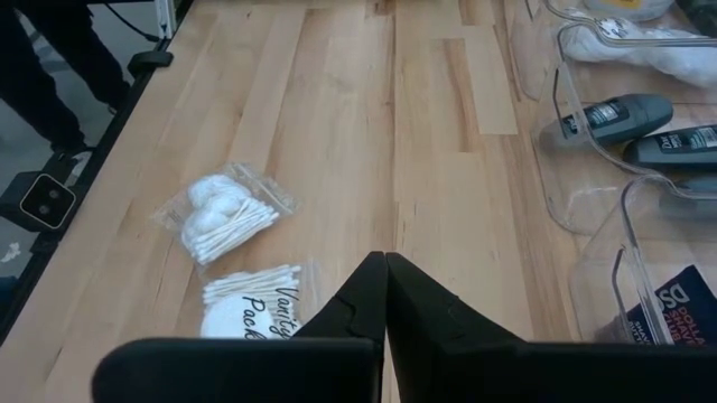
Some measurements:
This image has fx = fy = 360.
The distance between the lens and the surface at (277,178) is 38.1 centimetres.
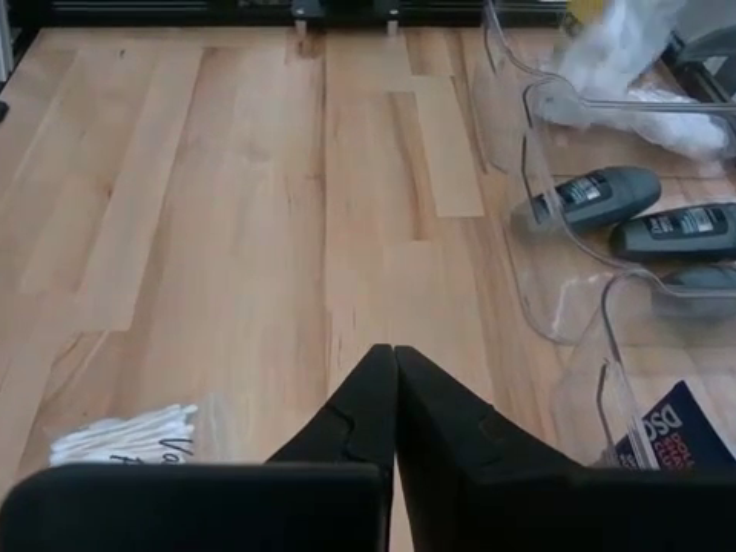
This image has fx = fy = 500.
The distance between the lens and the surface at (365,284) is 37.6 centimetres.
